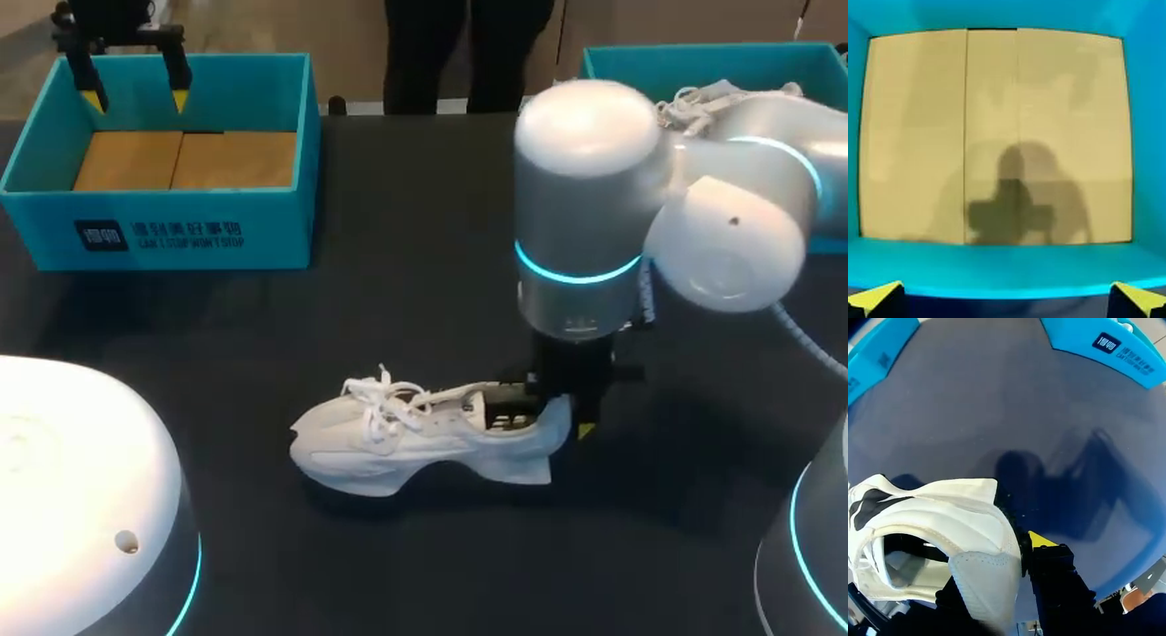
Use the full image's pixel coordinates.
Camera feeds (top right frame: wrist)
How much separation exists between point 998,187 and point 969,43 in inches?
7.49

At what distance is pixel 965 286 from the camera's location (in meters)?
0.20

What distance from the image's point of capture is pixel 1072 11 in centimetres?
30.2

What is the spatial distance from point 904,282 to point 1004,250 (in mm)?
137

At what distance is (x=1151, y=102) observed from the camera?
0.28 metres

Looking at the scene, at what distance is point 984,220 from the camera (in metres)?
0.34

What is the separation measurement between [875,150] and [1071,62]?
0.912 feet

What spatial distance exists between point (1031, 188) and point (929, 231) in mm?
137

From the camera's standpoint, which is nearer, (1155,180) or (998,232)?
(1155,180)

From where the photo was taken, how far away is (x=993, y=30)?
35.1cm

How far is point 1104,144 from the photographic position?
1.122 ft

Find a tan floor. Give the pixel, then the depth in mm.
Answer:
(992, 214), 337 mm

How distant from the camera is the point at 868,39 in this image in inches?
13.67

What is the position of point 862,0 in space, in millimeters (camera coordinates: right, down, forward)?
(-166, -186, 260)

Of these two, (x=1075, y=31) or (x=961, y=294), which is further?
(x=1075, y=31)

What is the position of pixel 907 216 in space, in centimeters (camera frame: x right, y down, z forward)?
(-12.5, 7.1, 33.7)

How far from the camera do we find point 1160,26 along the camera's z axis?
24.2cm

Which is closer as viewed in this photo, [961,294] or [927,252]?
[961,294]
